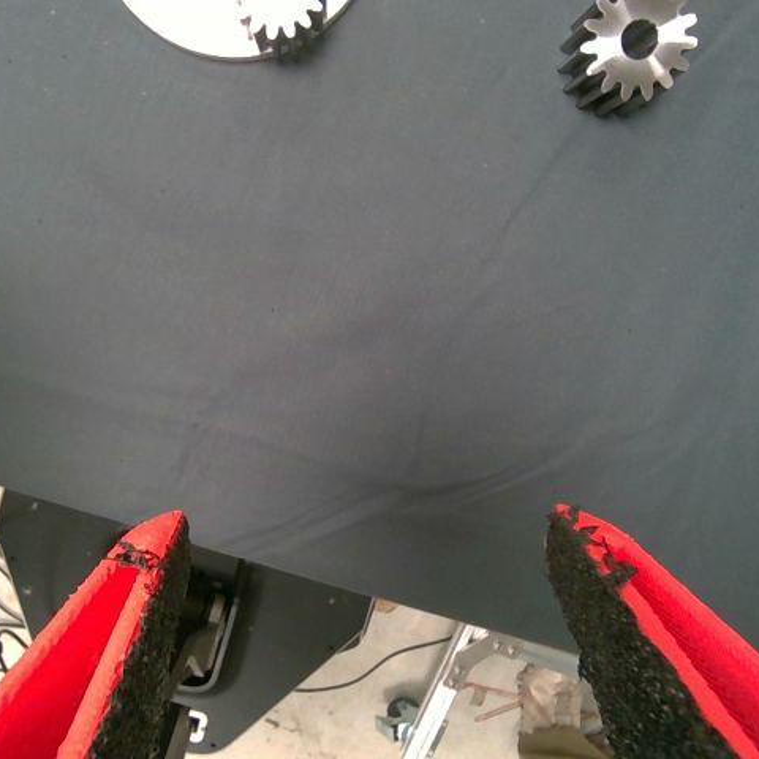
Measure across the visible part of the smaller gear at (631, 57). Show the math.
Actual span ≈ 5.4 cm
Edge pixels: (570, 57), (683, 57)
Apparent span = 683 - 570 = 113 px
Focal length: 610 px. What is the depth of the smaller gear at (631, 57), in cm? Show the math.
Distance from the camera = focal length * actual span / apparent span = 610 * 5.4 / 113 = 29.2 cm
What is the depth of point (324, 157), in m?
0.301
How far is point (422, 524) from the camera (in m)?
0.334
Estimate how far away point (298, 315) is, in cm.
31.8
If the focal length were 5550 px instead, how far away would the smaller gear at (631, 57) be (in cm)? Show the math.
Distance from the camera = focal length * actual span / apparent span = 5550 * 5.4 / 113 = 265.2 cm
